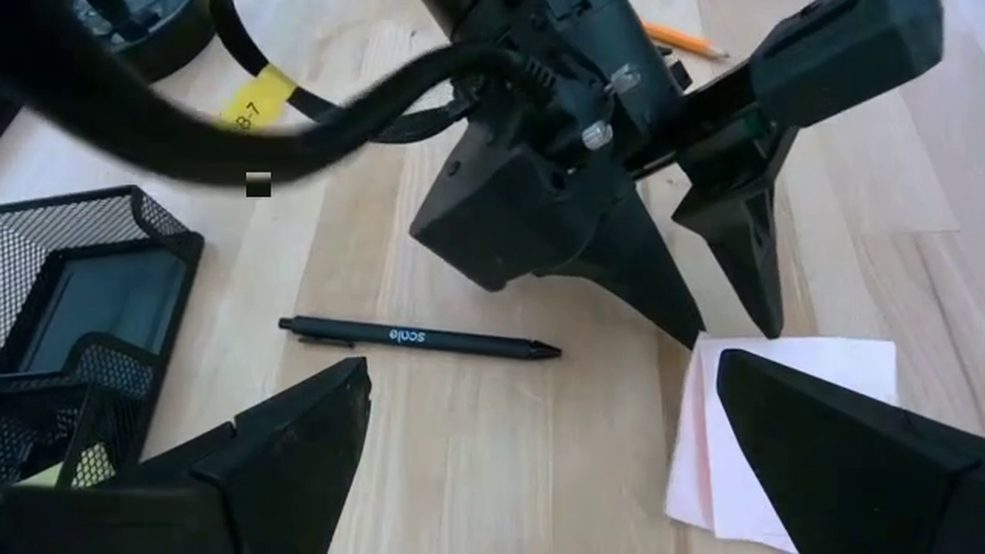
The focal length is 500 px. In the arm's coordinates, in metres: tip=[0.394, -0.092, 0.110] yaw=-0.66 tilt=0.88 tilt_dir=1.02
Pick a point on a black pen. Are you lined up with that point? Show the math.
Black pen: pixel (416, 334)
Going straight down, the gripper lands at: (557, 466)
Error right in the picture: about -0.064 m
Error up in the picture: about 0.062 m
Picture right, in the arm's axes = (cos(yaw), sin(yaw)) = (cos(-0.66), sin(-0.66)) = (0.790, -0.613)
Picture up, in the arm's axes = (-sin(yaw), cos(yaw)) = (0.613, 0.790)
Move = error right * picture right + error up * picture up = -0.064 * (0.790, -0.613) + 0.062 * (0.613, 0.790) = (-0.013, 0.088) m
Target = tip + move = (0.394, -0.092) + (-0.013, 0.088) = (0.381, -0.004) m
Length of the move = sqrt((-0.013)^2 + 0.088^2) = 0.089 m
Lined up (within 0.02 m)? 0.089 >= 0.02, so no
